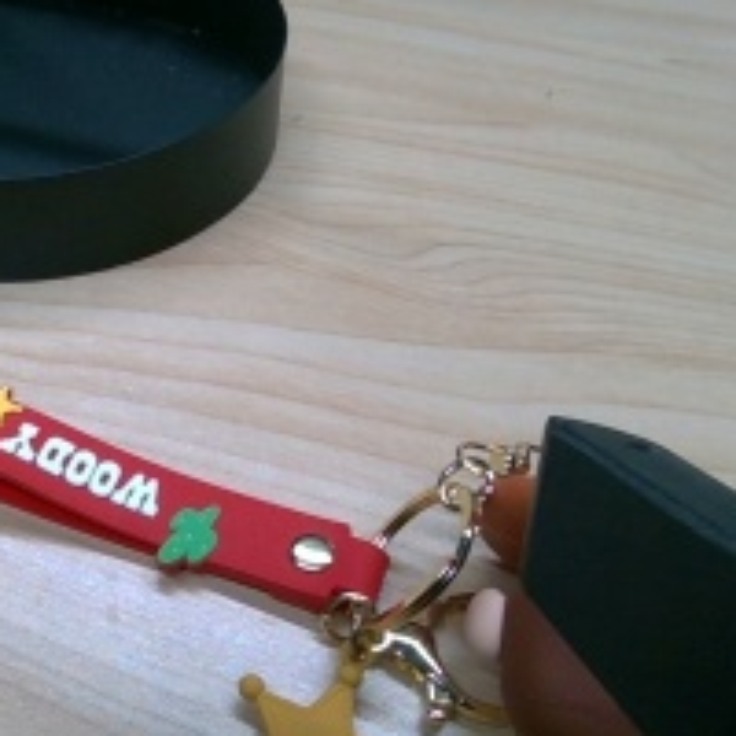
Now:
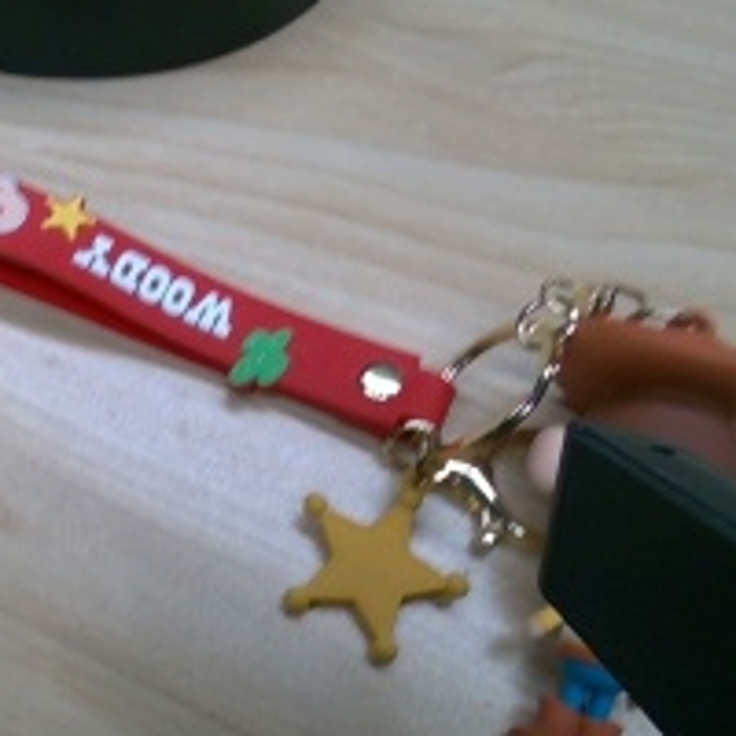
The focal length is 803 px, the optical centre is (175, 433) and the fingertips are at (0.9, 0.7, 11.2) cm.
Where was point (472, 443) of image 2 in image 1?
[406, 610]
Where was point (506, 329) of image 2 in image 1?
[429, 493]
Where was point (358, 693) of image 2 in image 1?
out of view
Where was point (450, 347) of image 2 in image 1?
[380, 514]
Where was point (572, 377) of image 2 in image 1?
[497, 537]
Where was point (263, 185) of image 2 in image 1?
[190, 369]
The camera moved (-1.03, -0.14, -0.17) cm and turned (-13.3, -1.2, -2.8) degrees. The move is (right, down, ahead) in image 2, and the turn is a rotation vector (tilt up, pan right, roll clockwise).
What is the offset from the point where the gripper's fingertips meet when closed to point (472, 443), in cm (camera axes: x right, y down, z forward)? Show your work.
Same point in image 1: (406, 610)
Lens distortion: small
Without the rotation = (406, 610) rotated by (13.3, 1.2, 2.8) degrees = (414, 433)
Parallax in x = 414 − 472 = -58 px
Pixels from centre = 414 − 175 = 239 px
Depth = (focal length × move right − pixels from centre × move ahead) / parallax = (803 × (-1.03) − 239 × (-0.17)) / (-58) = (-827.09 − (-40.63)) / (-58) = -786.46 / (-58) = 13.6 cm
Right of the camera = (x − centre x) × depth / focal length = (472 − 175) × 13.6 / 803 = 5.0 cm
Down from the camera = (y − centre y) × depth / focal length = (443 − 433) × 13.6 / 803 = 0.2 cm
Offset = (right, down, depth) − fingertips = (5.0, 0.2, 13.6) − (0.9, 0.7, 11.2) = (4.1, -0.5, 2.4) cm
Is that point where the fingertips would close? no
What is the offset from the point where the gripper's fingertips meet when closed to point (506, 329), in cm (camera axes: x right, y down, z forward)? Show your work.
Same point in image 1: (429, 493)
Lens distortion: small
Without the rotation = (429, 493) rotated by (13.3, 1.2, 2.8) degrees = (451, 318)
Parallax in x = 451 − 506 = -55 px
Pixels from centre = 451 − 175 = 276 px
Depth = (focal length × move right − pixels from centre × move ahead) / parallax = (803 × (-1.03) − 276 × (-0.17)) / (-55) = (-827.09 − (-46.92)) / (-55) = -780.17 / (-55) = 14.2 cm
Right of the camera = (x − centre x) × depth / focal length = (506 − 175) × 14.2 / 803 = 5.9 cm
Down from the camera = (y − centre y) × depth / focal length = (329 − 433) × 14.2 / 803 = -1.8 cm
Offset = (right, down, depth) − fingertips = (5.9, -1.8, 14.2) − (0.9, 0.7, 11.2) = (5.0, -2.5, 3.0) cm
Is that point where the fingertips would close? no
